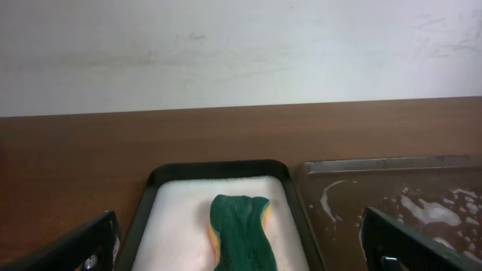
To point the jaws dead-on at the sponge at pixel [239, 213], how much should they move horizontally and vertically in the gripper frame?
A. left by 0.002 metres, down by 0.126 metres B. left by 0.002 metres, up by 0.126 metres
A.
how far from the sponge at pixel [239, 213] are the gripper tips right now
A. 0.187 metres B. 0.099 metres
A.
